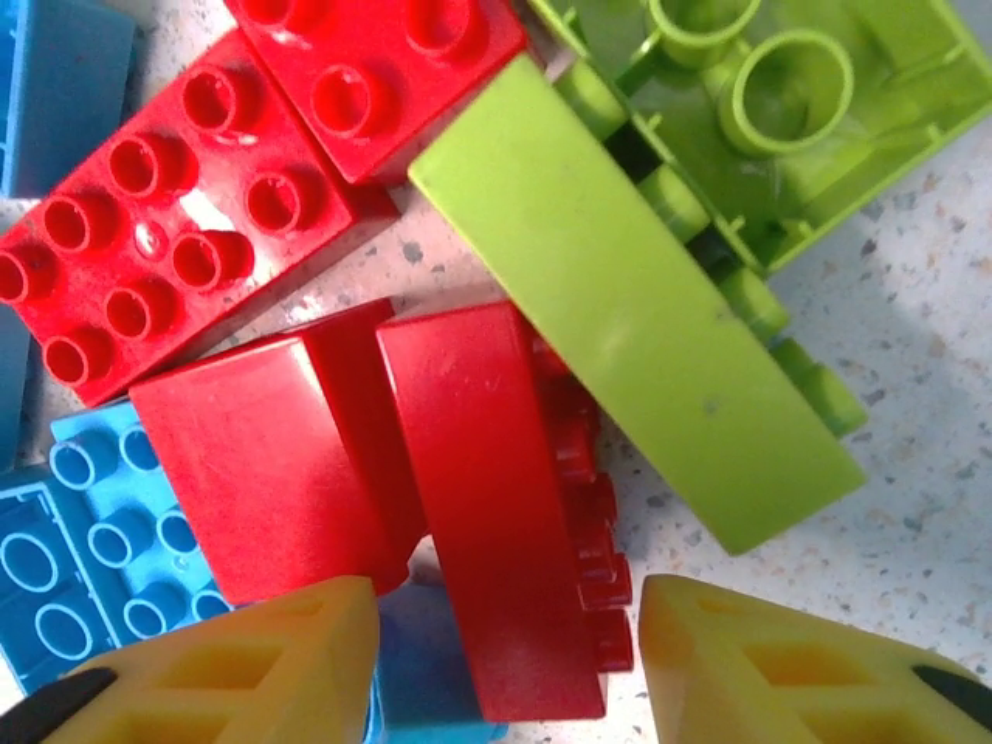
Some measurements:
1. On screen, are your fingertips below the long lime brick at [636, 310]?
yes
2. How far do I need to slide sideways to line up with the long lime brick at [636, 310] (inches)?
right by 0.6 in
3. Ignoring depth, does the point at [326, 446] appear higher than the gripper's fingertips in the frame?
yes
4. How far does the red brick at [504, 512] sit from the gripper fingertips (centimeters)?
about 1.9 cm
